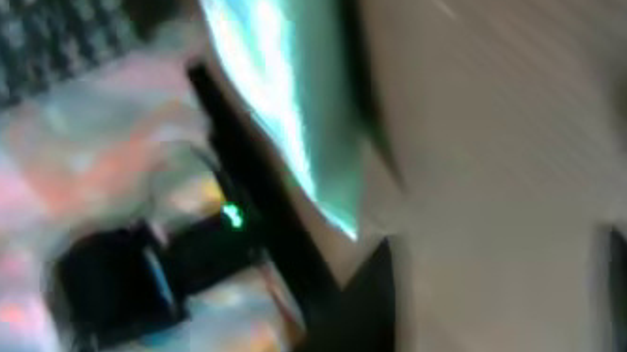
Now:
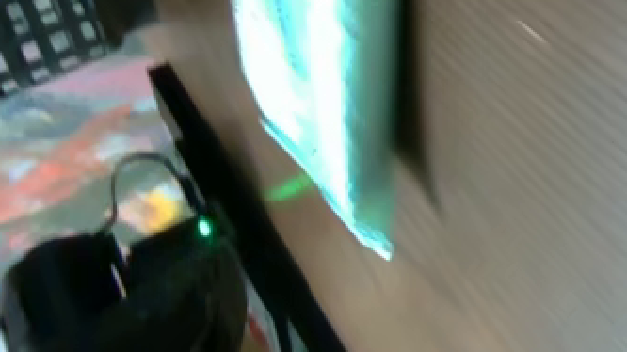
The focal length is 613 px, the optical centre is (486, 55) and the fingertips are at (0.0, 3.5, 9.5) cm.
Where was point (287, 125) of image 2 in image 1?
[264, 113]
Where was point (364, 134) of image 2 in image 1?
[315, 117]
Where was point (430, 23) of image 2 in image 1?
[366, 0]
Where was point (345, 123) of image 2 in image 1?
[296, 107]
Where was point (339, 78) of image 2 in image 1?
[284, 60]
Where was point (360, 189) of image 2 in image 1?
[320, 171]
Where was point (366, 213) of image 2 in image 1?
[330, 195]
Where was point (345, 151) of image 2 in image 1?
[300, 135]
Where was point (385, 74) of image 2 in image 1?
[330, 53]
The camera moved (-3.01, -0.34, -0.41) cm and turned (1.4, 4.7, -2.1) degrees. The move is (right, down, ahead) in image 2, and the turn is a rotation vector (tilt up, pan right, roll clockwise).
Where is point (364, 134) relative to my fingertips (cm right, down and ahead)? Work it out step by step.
In image 1: (315, 117)
Lens distortion: small
With the camera's turn undone = (315, 117) rotated by (-1.4, -4.7, 2.1) degrees = (256, 127)
Disparity in x = 256 - 364 = -108 px
Pixels from centre = 256 - 486 = -230 px
Depth = (focal length * move right - pixels from centre * move ahead) / disparity = (613 * (-3.01) - (-230) * (-0.41)) / (-108) = (-1845.13 - 94.3) / (-108) = -1939.43 / (-108) = 18.0 cm
Right of the camera = (x - centre x) * depth / focal length = (364 - 486) * 18.0 / 613 = -3.6 cm
Down from the camera = (y - centre y) * depth / focal length = (134 - 55) * 18.0 / 613 = 2.3 cm
From the fingertips = (right, down, depth) - fingertips = (-3.6, 2.3, 18.0) - (0.0, 3.5, 9.5) = (-3.6, -1.2, 8.5) cm
Would closing now pinch that exact spot? no
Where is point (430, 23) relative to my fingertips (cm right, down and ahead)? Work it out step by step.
In image 1: (366, 0)
Lens distortion: small
With the camera's turn undone = (366, 0) rotated by (-1.4, -4.7, 2.1) degrees = (315, 9)
Disparity in x = 315 - 430 = -115 px
Pixels from centre = 315 - 486 = -171 px
Depth = (focal length * move right - pixels from centre * move ahead) / disparity = (613 * (-3.01) - (-171) * (-0.41)) / (-115) = (-1845.13 - 70.11) / (-115) = -1915.24 / (-115) = 16.7 cm
Right of the camera = (x - centre x) * depth / focal length = (430 - 486) * 16.7 / 613 = -1.5 cm
Down from the camera = (y - centre y) * depth / focal length = (23 - 55) * 16.7 / 613 = -0.9 cm
From the fingertips = (right, down, depth) - fingertips = (-1.5, -0.9, 16.7) - (0.0, 3.5, 9.5) = (-1.5, -4.4, 7.2) cm
Would closing now pinch that exact spot? no
